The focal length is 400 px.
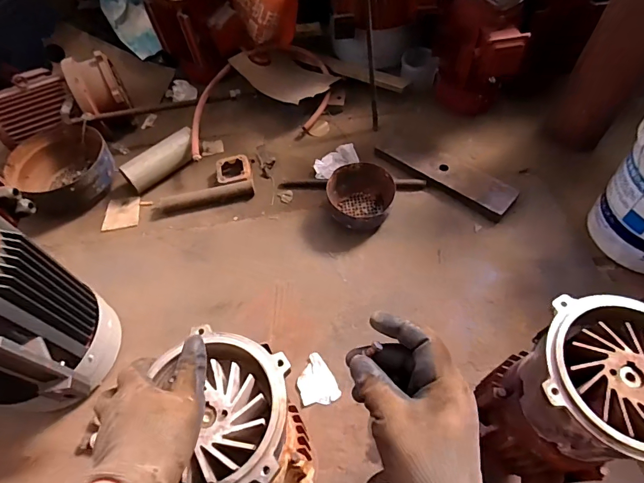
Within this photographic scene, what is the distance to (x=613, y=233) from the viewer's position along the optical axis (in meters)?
0.98

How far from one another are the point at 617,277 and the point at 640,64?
0.56 meters

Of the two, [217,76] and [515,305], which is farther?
[217,76]

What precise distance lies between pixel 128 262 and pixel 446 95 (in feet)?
3.54

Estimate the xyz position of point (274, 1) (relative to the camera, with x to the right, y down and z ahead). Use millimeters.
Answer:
(-147, -751, 1253)

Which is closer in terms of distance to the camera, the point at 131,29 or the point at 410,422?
the point at 410,422

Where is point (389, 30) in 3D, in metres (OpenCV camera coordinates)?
(0.214, -0.666, 1.267)

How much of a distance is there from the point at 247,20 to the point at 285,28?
12.7cm

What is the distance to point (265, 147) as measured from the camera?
4.129 ft

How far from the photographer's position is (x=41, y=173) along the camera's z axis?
3.962 ft

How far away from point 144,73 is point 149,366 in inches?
54.17

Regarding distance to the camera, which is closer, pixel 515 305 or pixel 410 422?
pixel 410 422

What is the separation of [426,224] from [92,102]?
40.38 inches

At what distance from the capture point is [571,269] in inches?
38.69

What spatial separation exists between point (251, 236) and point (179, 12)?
0.73 metres

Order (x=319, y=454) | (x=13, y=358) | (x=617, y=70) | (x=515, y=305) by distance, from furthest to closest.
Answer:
1. (x=617, y=70)
2. (x=515, y=305)
3. (x=319, y=454)
4. (x=13, y=358)

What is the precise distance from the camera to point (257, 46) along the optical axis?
1.38m

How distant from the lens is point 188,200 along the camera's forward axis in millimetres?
1120

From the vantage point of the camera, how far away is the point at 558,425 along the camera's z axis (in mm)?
418

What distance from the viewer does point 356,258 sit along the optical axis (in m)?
1.02

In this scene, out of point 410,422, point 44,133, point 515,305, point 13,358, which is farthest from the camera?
point 44,133

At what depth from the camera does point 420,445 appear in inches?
11.47

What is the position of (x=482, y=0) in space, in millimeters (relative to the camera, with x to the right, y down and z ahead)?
(416, -623, 1038)
